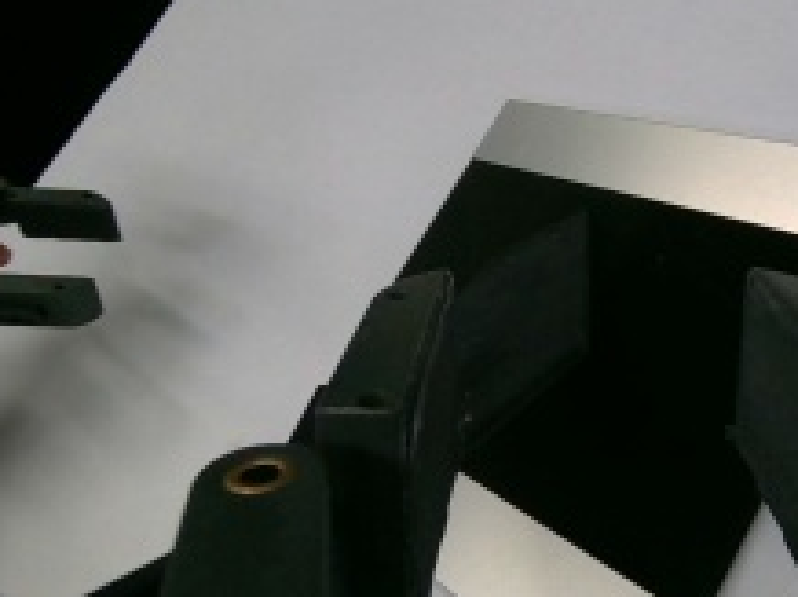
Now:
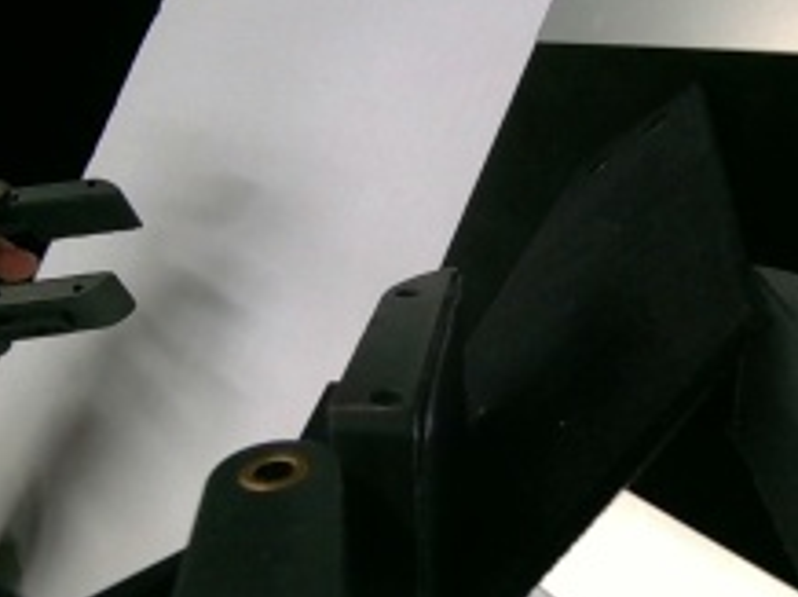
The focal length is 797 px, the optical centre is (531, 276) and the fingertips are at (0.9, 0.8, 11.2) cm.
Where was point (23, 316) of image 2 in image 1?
[1, 304]
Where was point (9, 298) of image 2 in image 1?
out of view
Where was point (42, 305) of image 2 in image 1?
[21, 297]
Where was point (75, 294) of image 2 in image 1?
[54, 292]
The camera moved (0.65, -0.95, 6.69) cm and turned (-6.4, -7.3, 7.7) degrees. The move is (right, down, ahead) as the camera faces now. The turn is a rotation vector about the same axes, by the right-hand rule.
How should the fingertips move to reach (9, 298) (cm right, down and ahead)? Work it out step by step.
In image 1: out of view, so can't triangulate
Estimated depth: about 25.7 cm
Right of the camera: about -17.0 cm
Down from the camera: about 0.7 cm
From the fingertips = (right, down, depth) - fingertips = (-17.0, 0.7, 25.7) - (0.9, 0.8, 11.2) = (-17.9, -0.1, 14.5) cm
Between the fingers? no
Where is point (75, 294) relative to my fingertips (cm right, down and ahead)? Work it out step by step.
In image 1: (54, 292)
Lens distortion: small
Without the rotation = (54, 292) rotated by (6.4, 7.3, -7.7) degrees = (183, 258)
Disparity in x = 183 - 75 = 108 px
Pixels from centre = 183 - 531 = -348 px
Depth = (focal length * move right - pixels from centre * move ahead) / disparity = (797 * 0.65 - (-348) * 6.69) / 108 = (518.05 - (-2328.12)) / 108 = 2846.17 / 108 = 26.4 cm
Right of the camera = (x - centre x) * depth / focal length = (75 - 531) * 26.4 / 797 = -15.1 cm
Down from the camera = (y - centre y) * depth / focal length = (294 - 276) * 26.4 / 797 = 0.6 cm
From the fingertips = (right, down, depth) - fingertips = (-15.1, 0.6, 26.4) - (0.9, 0.8, 11.2) = (-16.0, -0.2, 15.2) cm
Between the fingers? no
